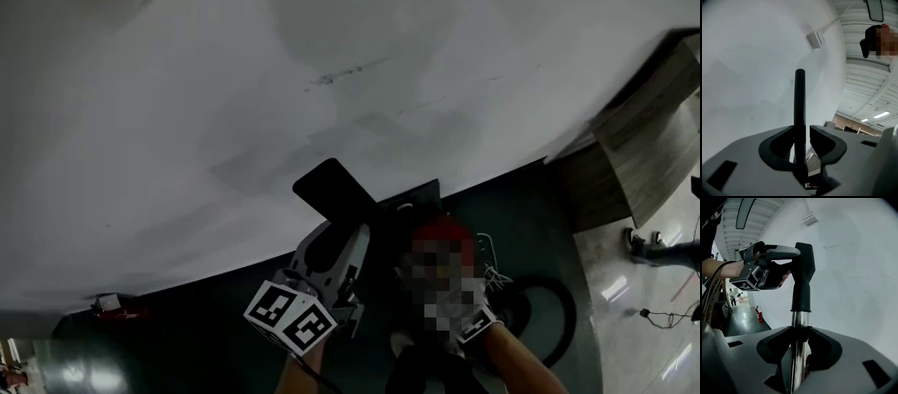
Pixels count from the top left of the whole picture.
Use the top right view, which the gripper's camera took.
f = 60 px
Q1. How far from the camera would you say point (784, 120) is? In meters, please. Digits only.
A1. 0.27

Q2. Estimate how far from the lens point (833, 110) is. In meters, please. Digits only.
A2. 1.27

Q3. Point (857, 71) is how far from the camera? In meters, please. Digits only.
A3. 1.29

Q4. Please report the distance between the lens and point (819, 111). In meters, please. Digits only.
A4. 0.58

